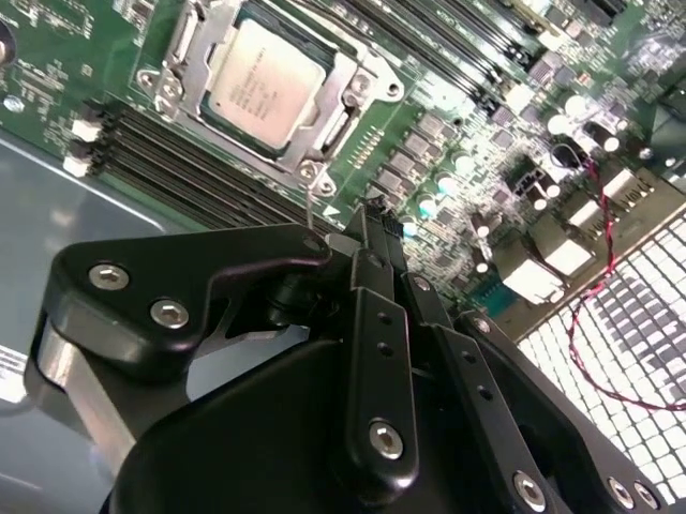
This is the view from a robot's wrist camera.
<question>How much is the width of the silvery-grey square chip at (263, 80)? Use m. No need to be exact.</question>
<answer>0.04</answer>
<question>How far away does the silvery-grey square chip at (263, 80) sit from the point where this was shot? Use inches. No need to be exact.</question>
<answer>7</answer>
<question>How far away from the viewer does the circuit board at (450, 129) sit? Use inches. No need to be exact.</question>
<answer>7</answer>
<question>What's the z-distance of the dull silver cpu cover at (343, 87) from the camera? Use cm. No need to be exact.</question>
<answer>18</answer>
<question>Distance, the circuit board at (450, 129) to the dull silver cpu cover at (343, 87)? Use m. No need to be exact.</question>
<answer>0.05</answer>
